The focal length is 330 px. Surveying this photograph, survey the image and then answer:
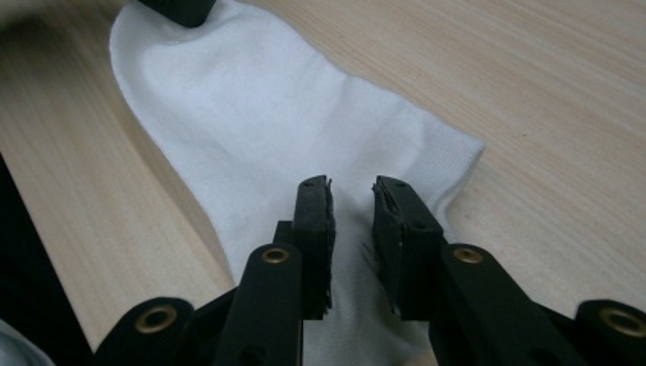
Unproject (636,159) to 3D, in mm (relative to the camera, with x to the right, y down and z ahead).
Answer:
(111, -9, 116)

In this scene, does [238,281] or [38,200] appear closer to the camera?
[238,281]

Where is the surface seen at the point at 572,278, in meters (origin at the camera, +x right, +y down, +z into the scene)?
(0.078, 0.029, 0.102)

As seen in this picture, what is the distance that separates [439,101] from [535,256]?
68 millimetres

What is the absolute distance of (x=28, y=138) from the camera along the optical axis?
152 mm

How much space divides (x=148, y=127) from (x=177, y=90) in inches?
0.99

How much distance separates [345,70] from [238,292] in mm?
111

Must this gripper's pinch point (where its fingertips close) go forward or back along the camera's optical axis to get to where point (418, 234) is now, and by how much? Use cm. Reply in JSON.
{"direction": "back", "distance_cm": 4.0}

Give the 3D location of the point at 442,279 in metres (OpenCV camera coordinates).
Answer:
(0.025, 0.020, 0.068)

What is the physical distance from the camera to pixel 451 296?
0.062 m

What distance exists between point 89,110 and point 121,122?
0.82 inches

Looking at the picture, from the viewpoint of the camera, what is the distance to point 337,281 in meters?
0.092

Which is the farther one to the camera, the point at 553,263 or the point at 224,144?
the point at 224,144

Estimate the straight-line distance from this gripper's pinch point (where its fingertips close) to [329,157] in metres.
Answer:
0.019

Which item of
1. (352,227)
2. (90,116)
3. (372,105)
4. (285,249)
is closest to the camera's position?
(285,249)

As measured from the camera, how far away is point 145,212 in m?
0.129

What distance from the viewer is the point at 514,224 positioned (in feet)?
0.365

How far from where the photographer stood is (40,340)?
0.189m

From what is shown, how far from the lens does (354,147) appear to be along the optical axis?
4.51 inches

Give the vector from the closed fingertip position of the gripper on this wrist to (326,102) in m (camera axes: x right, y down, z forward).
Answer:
(-0.007, -0.040, 0.018)

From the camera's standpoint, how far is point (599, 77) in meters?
0.132

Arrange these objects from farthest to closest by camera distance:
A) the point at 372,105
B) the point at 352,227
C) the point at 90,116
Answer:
the point at 90,116, the point at 372,105, the point at 352,227

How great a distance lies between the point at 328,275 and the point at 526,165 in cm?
8.9

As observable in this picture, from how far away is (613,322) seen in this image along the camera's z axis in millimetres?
56

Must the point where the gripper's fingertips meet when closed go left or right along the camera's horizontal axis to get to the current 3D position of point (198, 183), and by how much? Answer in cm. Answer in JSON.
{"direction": "left", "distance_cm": 5.0}

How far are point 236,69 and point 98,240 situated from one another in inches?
3.51

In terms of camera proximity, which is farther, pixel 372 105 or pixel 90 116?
pixel 90 116
